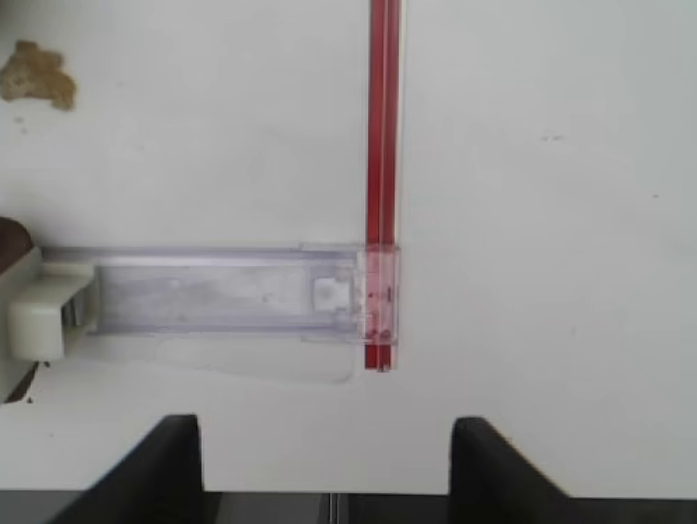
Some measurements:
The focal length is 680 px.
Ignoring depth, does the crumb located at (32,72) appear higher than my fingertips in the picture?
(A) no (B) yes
B
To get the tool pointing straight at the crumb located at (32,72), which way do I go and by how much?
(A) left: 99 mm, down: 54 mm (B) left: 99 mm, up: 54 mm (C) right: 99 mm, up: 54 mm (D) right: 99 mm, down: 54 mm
B
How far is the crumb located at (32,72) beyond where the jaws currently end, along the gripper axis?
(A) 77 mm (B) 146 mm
B
